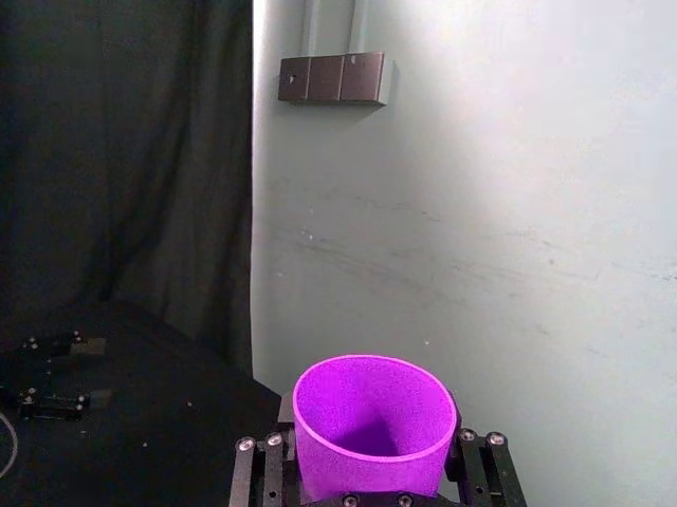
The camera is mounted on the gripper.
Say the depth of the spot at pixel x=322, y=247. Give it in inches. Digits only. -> 36.9
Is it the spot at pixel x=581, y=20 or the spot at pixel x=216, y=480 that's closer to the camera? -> spot at pixel x=216, y=480
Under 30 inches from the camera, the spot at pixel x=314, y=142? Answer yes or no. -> No.
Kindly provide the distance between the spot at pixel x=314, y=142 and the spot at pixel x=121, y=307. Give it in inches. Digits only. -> 21.4
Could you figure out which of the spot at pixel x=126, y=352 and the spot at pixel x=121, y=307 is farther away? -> spot at pixel x=121, y=307
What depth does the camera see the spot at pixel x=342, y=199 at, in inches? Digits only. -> 35.1
